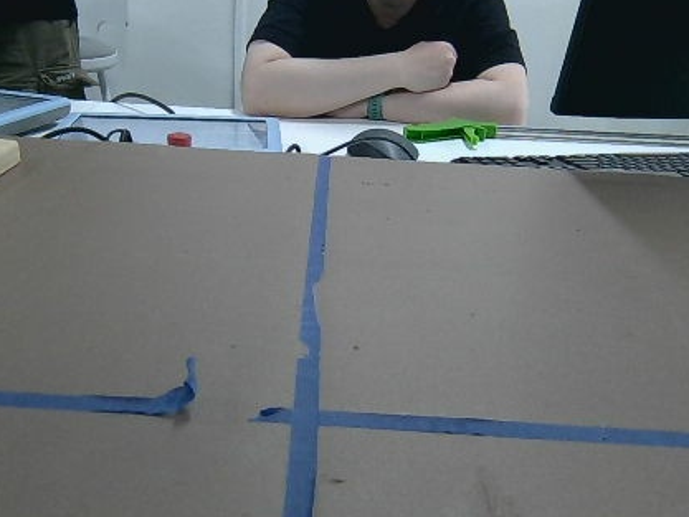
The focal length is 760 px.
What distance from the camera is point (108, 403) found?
28.9 centimetres

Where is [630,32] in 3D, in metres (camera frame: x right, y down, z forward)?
(0.250, -0.198, 0.693)

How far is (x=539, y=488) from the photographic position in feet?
0.86

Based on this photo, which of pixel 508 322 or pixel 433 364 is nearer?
pixel 433 364

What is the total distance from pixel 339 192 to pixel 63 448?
343 mm

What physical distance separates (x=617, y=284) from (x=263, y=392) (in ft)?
0.77

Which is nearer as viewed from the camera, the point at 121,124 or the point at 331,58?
the point at 121,124

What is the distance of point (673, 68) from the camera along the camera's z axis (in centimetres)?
72.3

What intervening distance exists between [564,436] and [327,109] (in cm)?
104.1

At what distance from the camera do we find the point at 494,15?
1358 millimetres

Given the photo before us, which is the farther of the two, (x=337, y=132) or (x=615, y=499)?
(x=337, y=132)

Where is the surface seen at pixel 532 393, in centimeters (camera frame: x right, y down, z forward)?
(7.8, 5.7, 32.0)

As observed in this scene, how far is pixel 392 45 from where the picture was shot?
4.411 feet

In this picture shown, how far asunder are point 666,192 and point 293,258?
34.6 centimetres

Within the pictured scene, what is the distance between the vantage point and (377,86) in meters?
1.27

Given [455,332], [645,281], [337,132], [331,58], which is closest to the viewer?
[455,332]

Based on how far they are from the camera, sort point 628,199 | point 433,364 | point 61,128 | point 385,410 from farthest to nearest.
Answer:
1. point 61,128
2. point 628,199
3. point 433,364
4. point 385,410

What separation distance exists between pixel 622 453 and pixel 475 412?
56mm

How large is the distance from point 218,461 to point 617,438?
152 millimetres

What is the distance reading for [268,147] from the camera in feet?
3.15

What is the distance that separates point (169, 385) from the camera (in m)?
0.30

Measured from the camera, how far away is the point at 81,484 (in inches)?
9.64

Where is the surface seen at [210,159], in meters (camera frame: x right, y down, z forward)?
(-0.110, -0.081, 0.628)
